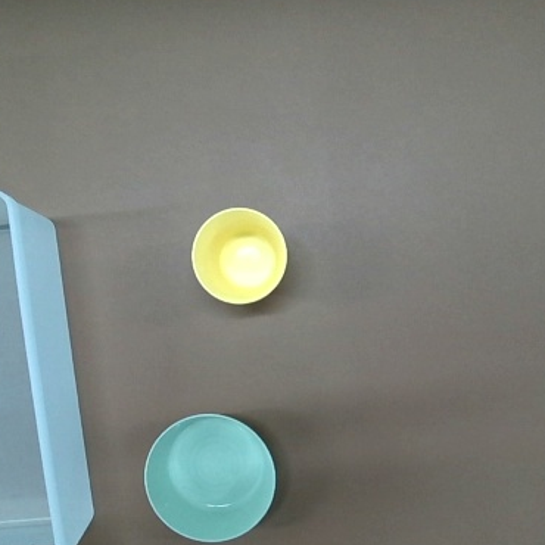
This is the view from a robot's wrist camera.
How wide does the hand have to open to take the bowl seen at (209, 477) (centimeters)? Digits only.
12.0
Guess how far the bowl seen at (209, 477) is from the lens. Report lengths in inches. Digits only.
22.2
